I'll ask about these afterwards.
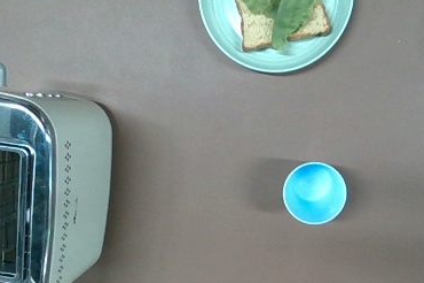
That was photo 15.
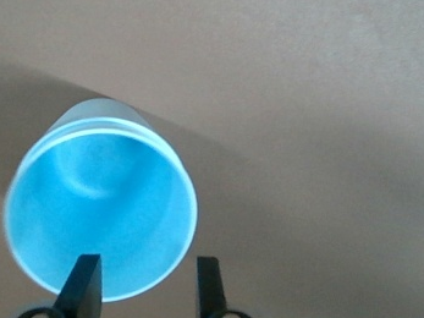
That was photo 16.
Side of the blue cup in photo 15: right.
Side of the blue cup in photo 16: left.
